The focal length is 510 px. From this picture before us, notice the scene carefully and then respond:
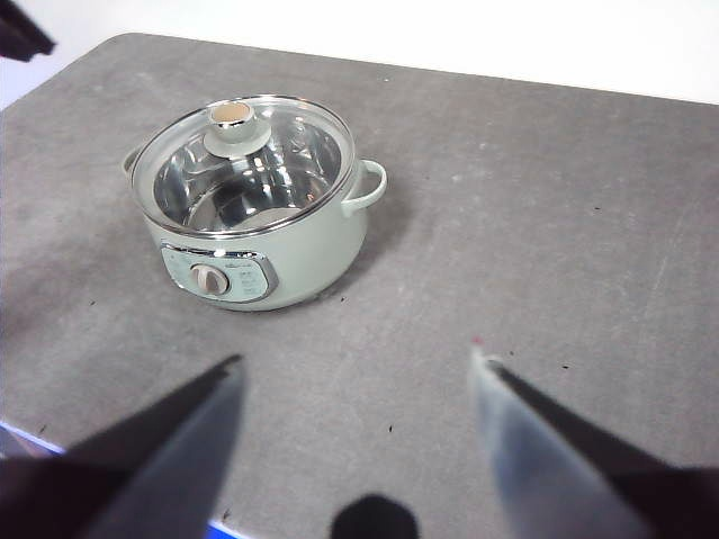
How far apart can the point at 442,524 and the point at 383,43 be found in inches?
30.37

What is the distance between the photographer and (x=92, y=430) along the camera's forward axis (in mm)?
503

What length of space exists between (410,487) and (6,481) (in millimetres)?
428

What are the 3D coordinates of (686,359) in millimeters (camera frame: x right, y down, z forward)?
(319, 88, 492)

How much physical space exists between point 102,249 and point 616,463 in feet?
2.279

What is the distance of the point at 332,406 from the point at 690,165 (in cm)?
56.2

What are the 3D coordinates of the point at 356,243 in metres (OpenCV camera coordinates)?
(-0.004, -0.029, 0.569)

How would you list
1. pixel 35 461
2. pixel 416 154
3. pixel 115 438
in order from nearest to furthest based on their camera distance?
pixel 35 461
pixel 115 438
pixel 416 154

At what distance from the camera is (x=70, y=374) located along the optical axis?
547 millimetres

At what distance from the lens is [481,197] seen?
0.666 m

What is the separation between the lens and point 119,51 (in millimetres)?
1027

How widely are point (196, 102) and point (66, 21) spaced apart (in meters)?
0.504

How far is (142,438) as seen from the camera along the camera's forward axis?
8.5 cm

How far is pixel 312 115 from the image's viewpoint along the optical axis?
0.574m

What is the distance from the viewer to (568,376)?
0.494 metres

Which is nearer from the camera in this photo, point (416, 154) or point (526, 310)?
point (526, 310)

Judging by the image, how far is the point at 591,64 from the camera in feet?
2.567

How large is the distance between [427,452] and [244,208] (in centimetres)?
36.7

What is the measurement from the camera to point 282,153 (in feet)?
1.997

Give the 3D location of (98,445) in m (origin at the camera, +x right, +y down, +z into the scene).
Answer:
(-0.042, 0.028, 0.083)

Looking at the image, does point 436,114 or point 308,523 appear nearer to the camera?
point 308,523

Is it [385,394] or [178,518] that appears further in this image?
[385,394]

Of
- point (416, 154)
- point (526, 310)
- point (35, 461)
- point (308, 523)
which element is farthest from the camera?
point (416, 154)
